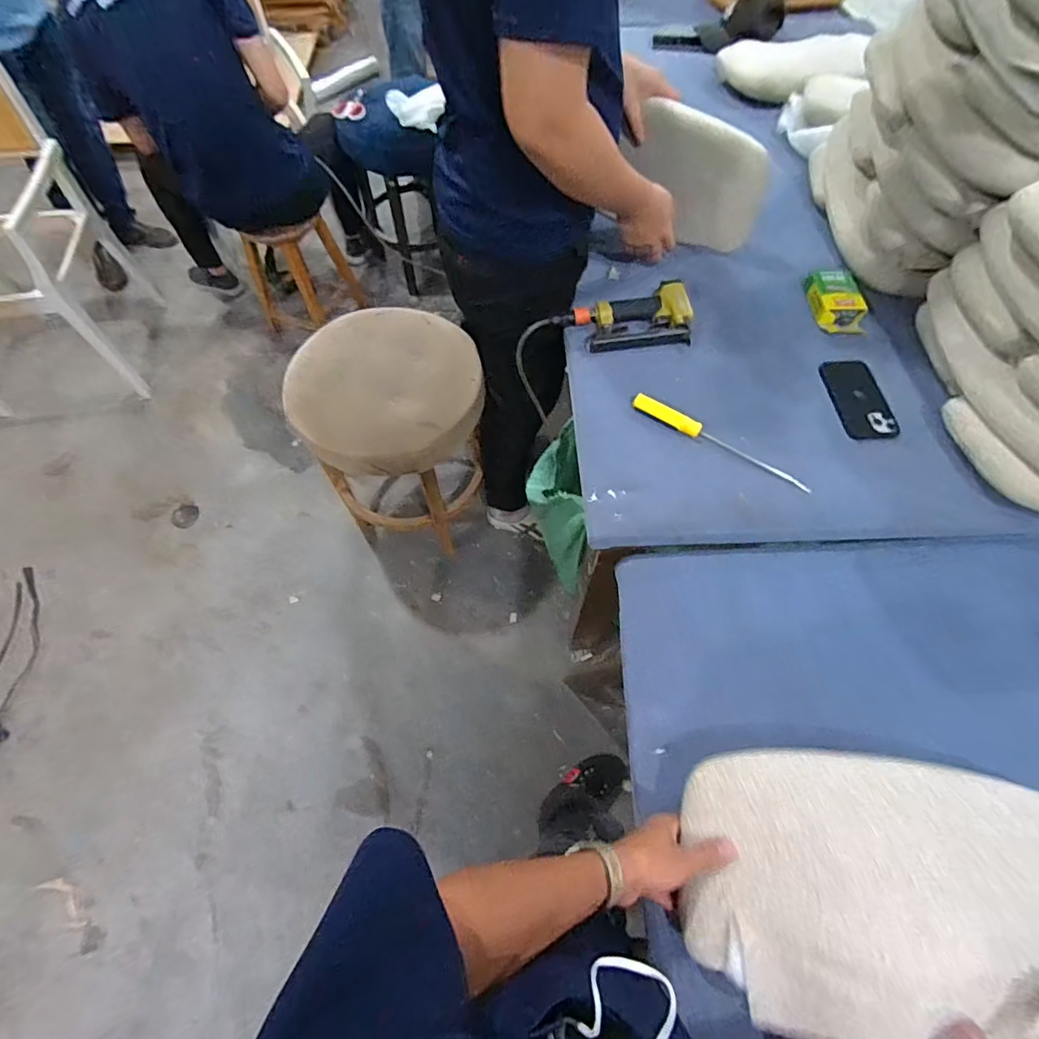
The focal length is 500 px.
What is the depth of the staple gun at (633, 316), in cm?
90.9
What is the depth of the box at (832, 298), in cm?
93.0
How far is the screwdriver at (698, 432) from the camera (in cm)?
78.9
